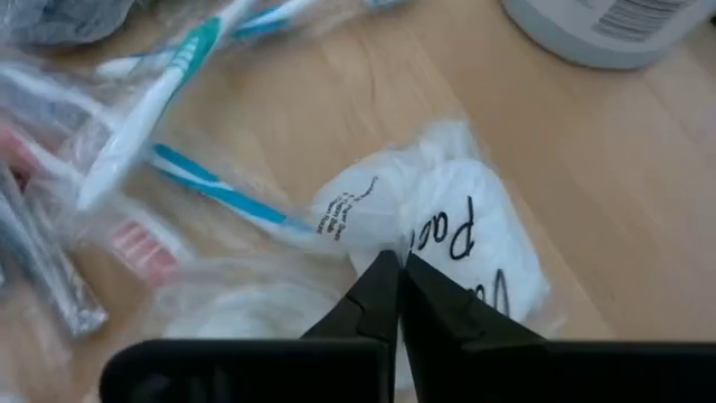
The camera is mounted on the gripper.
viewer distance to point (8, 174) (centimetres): 13
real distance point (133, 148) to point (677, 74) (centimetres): 26
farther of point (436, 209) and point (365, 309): point (436, 209)
